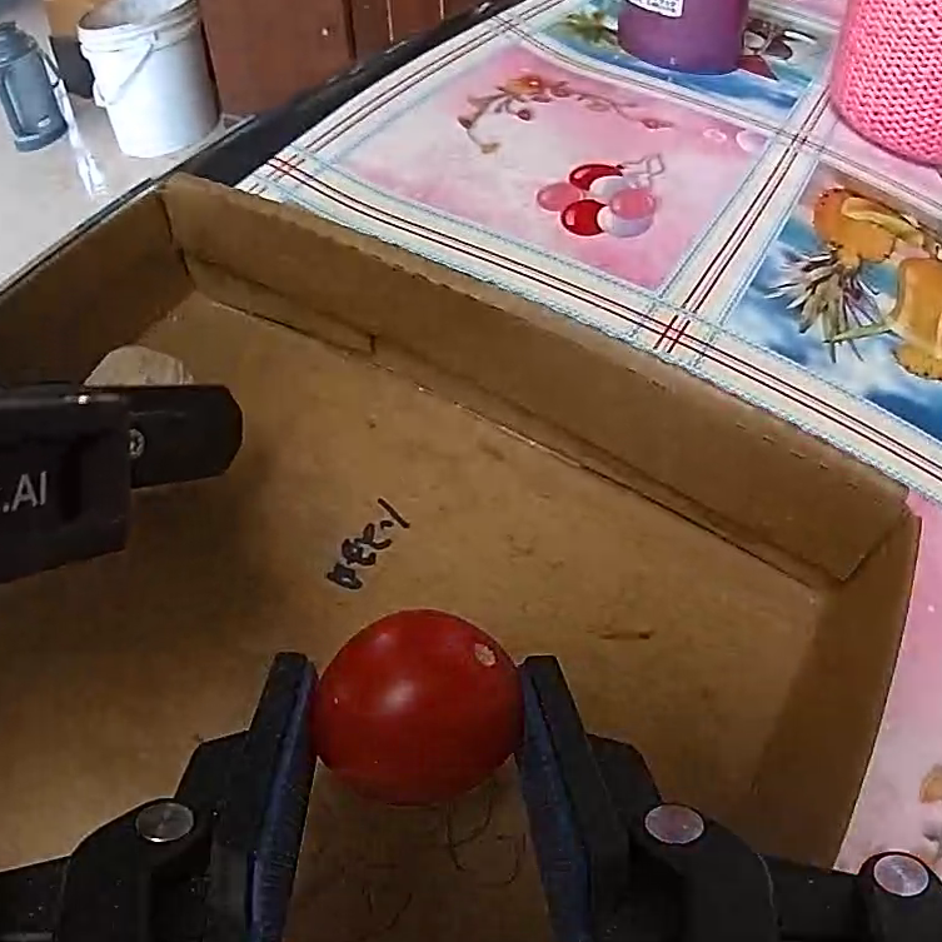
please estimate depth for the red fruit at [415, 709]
around 9.8 cm

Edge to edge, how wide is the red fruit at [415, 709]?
around 3.0 cm

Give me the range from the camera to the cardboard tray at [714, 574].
around 15.8 cm

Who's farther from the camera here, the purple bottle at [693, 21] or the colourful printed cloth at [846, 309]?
the purple bottle

